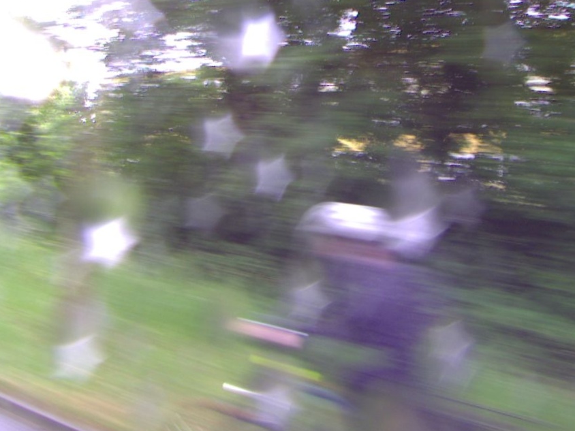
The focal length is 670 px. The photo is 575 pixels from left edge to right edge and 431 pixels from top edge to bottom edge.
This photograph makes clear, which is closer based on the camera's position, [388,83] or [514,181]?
[514,181]

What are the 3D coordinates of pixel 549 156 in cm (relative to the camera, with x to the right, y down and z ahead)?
(306, -66, 771)

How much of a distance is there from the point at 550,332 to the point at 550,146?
2192 millimetres

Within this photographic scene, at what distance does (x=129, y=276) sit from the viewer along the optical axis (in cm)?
823

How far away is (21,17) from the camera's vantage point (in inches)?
514

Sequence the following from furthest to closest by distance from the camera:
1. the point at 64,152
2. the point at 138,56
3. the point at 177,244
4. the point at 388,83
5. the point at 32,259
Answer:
the point at 64,152 > the point at 177,244 > the point at 138,56 > the point at 32,259 > the point at 388,83

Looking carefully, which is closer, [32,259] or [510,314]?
[510,314]

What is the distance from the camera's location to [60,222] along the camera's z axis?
49.7ft

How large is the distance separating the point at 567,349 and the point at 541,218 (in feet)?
6.71

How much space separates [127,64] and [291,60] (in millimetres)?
3461

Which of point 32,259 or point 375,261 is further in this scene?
point 32,259

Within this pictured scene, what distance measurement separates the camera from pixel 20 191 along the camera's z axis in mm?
15895

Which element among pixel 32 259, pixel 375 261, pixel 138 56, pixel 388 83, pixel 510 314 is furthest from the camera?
pixel 138 56

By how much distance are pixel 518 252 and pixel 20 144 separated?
397 inches

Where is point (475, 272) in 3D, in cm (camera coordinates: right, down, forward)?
(277, 80, 975)

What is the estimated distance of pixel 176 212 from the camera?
462 inches

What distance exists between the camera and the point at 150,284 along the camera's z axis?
8.20 m

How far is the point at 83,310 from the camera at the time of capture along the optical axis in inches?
278

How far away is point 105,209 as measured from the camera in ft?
42.5

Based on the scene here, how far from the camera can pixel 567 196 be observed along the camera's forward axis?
7849mm

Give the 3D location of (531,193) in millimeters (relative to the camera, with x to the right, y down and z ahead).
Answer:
(3031, -273, 8230)

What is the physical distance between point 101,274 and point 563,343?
5.60 metres

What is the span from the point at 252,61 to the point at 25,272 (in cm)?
441
